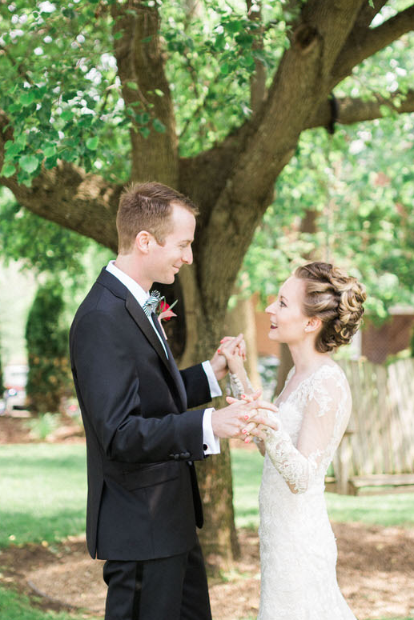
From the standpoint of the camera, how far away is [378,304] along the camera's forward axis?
52.9 feet

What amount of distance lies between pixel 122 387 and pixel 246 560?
4877 millimetres

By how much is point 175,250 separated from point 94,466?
84 cm

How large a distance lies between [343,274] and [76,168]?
3374 millimetres

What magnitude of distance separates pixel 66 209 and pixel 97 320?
11.5 feet

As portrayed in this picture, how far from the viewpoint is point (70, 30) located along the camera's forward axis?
24.8 feet

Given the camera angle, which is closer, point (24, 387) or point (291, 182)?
point (291, 182)

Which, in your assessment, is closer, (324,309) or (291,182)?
(324,309)

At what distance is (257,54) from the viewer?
613 centimetres

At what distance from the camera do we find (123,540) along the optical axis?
3.67m

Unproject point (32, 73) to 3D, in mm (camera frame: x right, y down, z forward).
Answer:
(-1168, -1587, 6978)

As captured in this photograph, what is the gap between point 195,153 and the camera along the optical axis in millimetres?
9464

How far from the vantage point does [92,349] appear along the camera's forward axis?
364cm

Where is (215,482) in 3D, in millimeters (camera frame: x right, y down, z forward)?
(65, 1255, 7572)

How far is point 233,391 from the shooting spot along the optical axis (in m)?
4.16

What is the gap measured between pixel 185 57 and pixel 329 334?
406 centimetres

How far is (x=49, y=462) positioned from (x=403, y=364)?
577cm

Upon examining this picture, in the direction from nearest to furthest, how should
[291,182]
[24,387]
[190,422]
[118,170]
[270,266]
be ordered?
[190,422]
[118,170]
[291,182]
[270,266]
[24,387]

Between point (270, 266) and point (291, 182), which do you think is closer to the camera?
point (291, 182)

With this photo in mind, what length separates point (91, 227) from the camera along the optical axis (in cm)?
707

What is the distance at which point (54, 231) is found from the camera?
9508 millimetres

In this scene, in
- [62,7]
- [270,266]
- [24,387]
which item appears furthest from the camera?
[24,387]

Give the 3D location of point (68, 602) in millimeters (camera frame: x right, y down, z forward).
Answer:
(-952, 2010, 7165)
